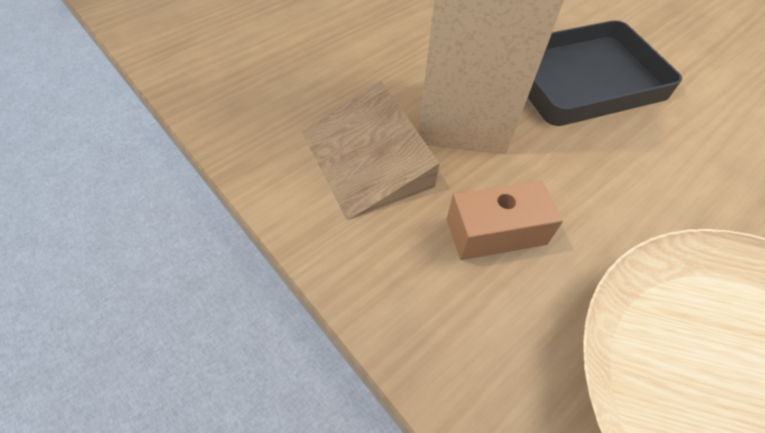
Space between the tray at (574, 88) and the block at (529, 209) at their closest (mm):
95
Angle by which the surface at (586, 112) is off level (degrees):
90
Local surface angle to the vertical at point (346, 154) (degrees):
69
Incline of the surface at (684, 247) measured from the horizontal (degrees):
44
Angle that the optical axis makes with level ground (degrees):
56
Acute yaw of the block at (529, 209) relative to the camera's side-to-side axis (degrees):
12
